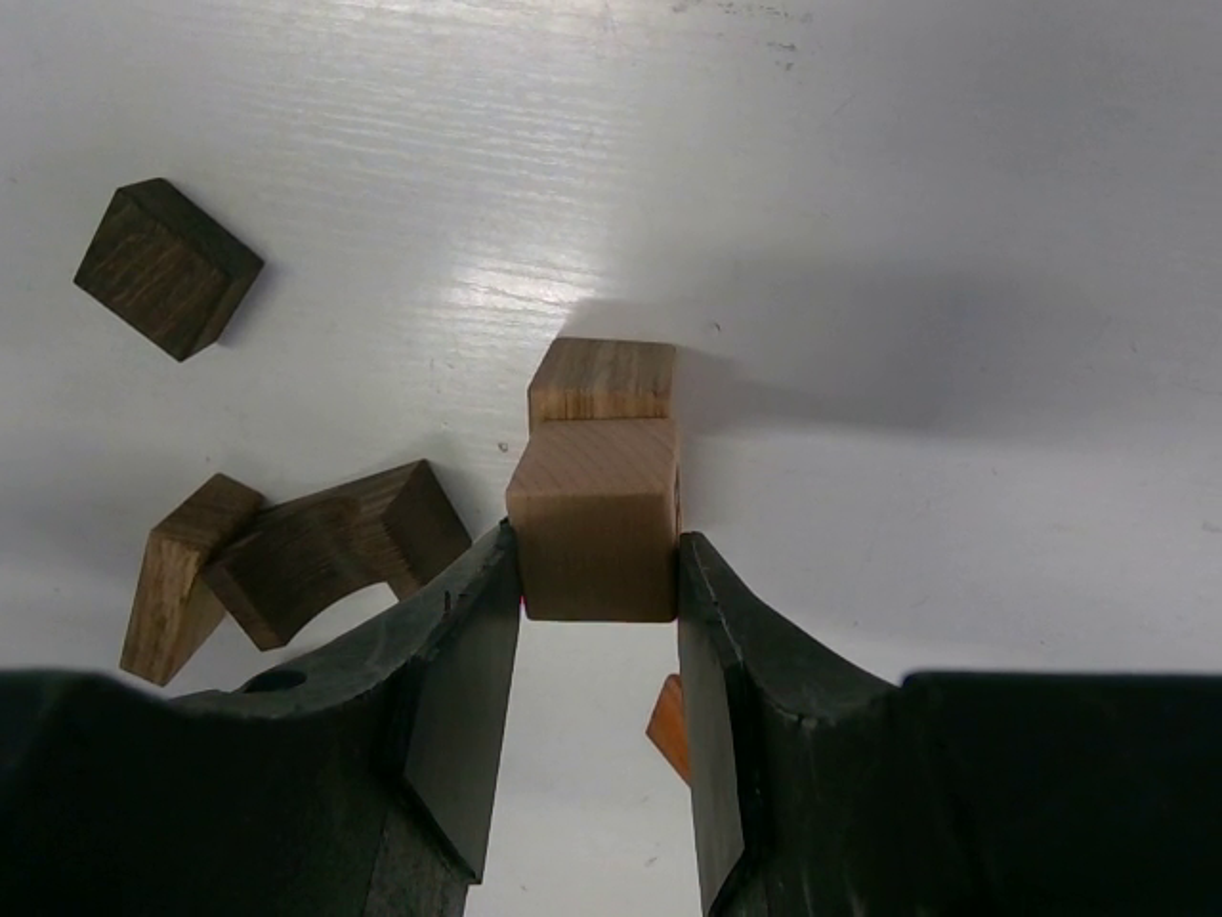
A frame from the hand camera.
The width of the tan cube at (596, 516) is 30 millimeters.
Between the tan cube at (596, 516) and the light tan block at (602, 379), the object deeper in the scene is the light tan block.
